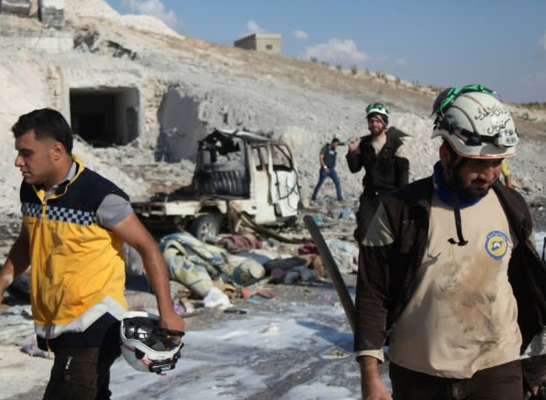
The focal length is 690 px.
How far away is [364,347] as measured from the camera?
2272 millimetres

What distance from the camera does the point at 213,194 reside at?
1182 centimetres

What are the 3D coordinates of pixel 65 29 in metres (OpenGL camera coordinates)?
(-7.70, 6.32, -25.68)

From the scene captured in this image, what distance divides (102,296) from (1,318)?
366 cm

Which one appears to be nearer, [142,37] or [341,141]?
[341,141]

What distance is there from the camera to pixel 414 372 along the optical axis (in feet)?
7.80

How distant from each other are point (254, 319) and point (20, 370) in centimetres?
225

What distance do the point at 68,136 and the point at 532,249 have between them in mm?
1974

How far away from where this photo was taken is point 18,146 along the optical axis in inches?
116

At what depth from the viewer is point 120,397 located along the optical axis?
460cm

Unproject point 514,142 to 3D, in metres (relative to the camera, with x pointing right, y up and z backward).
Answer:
(0.80, 0.19, -2.25)

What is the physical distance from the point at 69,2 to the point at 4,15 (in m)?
14.1

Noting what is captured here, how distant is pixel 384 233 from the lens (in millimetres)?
2282

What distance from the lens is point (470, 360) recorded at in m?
2.31

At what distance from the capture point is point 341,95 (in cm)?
2564

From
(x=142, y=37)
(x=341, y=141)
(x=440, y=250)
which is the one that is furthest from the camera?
(x=142, y=37)

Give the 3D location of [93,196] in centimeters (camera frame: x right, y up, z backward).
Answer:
(-75, 1, -291)

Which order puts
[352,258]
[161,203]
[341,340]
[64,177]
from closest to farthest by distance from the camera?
[64,177]
[341,340]
[352,258]
[161,203]

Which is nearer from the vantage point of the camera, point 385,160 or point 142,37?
point 385,160

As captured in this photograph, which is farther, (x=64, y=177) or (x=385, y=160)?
(x=385, y=160)

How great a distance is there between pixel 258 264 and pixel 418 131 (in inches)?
508

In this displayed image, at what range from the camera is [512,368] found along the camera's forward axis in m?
2.37

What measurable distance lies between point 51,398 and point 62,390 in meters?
0.06
